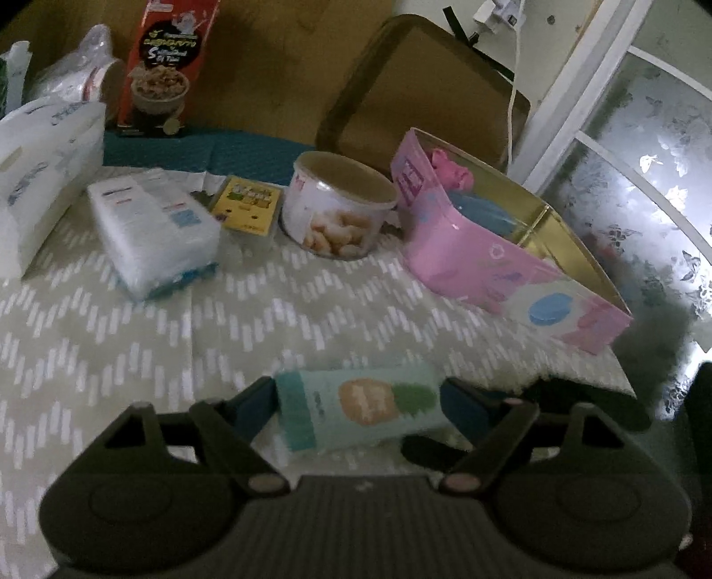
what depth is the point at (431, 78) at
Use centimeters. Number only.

41.4

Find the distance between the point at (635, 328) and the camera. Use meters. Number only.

0.436

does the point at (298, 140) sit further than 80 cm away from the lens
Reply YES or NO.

NO

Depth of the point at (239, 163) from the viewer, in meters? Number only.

0.291

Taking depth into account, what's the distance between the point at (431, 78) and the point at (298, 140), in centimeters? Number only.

22.8

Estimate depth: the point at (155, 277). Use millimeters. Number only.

144

